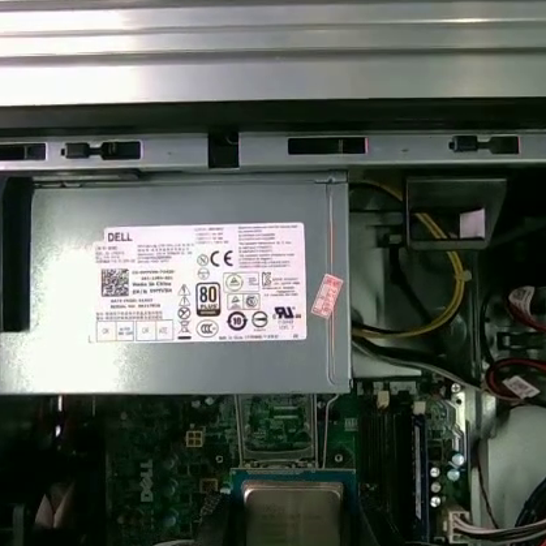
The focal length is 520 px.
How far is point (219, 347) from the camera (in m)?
0.187
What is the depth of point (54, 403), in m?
0.290
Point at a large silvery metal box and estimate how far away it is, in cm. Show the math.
Location: (176, 284)
Endpoints: (165, 178), (169, 393)
Apparent size = √((169 − 165)² + (393 − 178)²) = 215 px
Physical size ≈ 7.9 cm
Depth = focal length × physical size / apparent size = 520 × 7.9 / 215 = 19.1 cm
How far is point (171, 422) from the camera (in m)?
0.328
